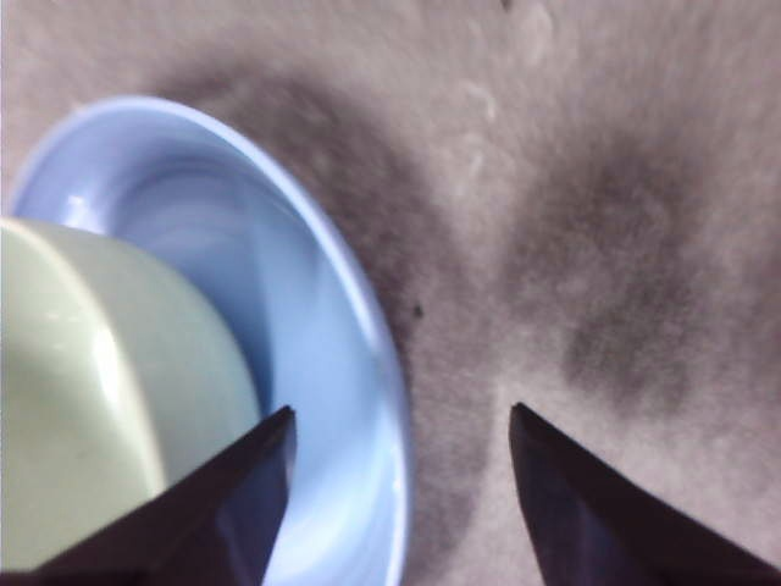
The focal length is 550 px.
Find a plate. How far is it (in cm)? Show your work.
Location: (306, 318)
Edge pixels: (95, 105), (404, 560)
Apparent span = sqrt((404 - 95)^2 + (560 - 105)^2) = 550 px
Physical span ≈ 16.2 cm
Depth = focal length * physical span / apparent span = 550 * 16.2 / 550 = 16.2 cm
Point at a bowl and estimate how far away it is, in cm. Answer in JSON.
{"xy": [86, 404], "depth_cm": 20.3}
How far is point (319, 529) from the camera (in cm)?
17.3
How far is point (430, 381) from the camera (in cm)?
15.1
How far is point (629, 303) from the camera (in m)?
0.123
